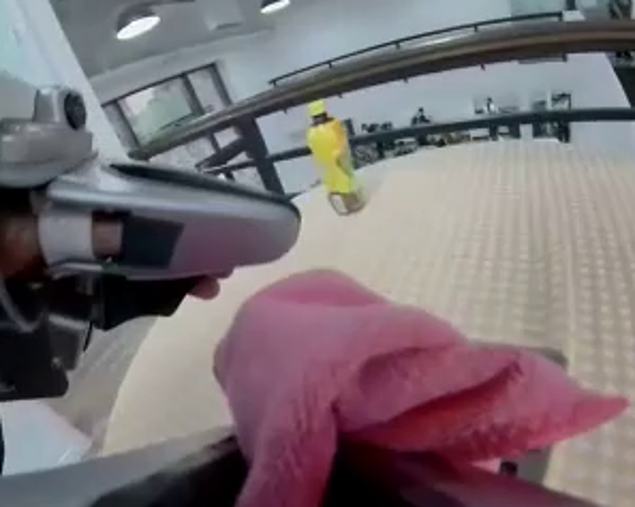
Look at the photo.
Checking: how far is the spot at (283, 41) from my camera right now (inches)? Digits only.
275.3

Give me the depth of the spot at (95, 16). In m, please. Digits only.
3.253

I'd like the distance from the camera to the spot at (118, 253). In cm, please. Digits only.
12.0

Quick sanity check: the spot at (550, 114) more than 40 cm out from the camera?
yes

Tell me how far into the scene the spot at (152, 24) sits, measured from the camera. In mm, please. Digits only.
3335

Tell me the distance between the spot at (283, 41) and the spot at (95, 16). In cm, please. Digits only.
469.9

